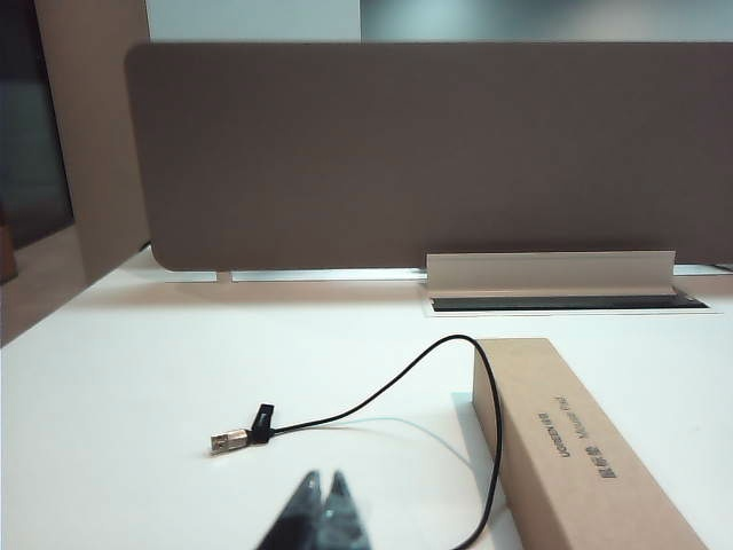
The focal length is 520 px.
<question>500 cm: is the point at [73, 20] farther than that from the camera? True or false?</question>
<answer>false</answer>
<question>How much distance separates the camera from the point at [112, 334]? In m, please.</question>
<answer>0.649 m</answer>
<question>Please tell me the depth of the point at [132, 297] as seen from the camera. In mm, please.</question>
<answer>772 mm</answer>
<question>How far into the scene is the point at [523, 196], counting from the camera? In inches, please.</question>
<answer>30.9 in</answer>
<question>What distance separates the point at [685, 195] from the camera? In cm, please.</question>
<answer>78.6 cm</answer>
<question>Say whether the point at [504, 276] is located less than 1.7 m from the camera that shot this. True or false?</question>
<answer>true</answer>
